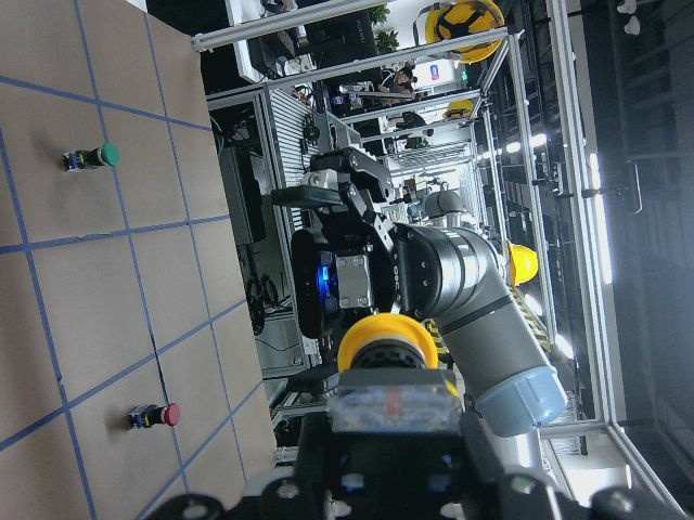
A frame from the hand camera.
Distance of point (x=181, y=322) from the lens? Round it. Use a full sentence. As far as I can tell, point (x=181, y=322) is 100 cm from the camera.
Report the depth value at point (x=324, y=122). Round it. Use a full sentence. The depth of point (x=324, y=122) is 228 cm.
how far away is point (x=220, y=488) from the camera in this shot
Round it. Use a full sentence. Point (x=220, y=488) appears at a camera distance of 105 cm.
Looking at this photo, would you say point (x=529, y=361) is nearer to the camera than point (x=55, y=501)? Yes
Out of point (x=305, y=148) and point (x=171, y=108), which is closer in? Use a full sentence. Of point (x=305, y=148) and point (x=171, y=108), nearest the camera position is point (x=171, y=108).
Tell me how far it is between point (x=181, y=322) and point (x=55, y=501). Round it. Use a full sentence. The distance of point (x=181, y=322) from point (x=55, y=501) is about 40 cm.
Q: distance between point (x=529, y=361) and point (x=305, y=148)? Round it. Use a full sentence. A string stretched from point (x=529, y=361) to point (x=305, y=148) would measure 184 cm.
